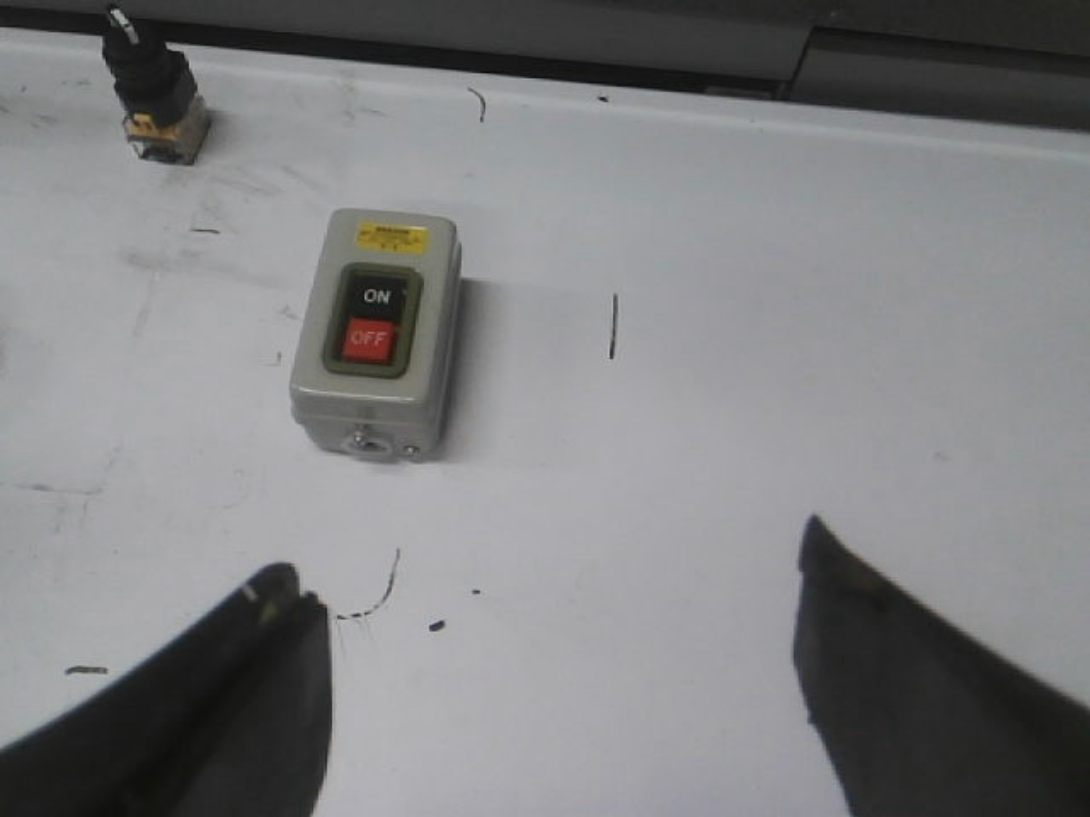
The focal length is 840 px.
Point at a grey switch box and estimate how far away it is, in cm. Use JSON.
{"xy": [372, 356], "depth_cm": 32.6}
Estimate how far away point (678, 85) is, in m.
0.491
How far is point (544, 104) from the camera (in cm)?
47.4
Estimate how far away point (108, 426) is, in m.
0.364
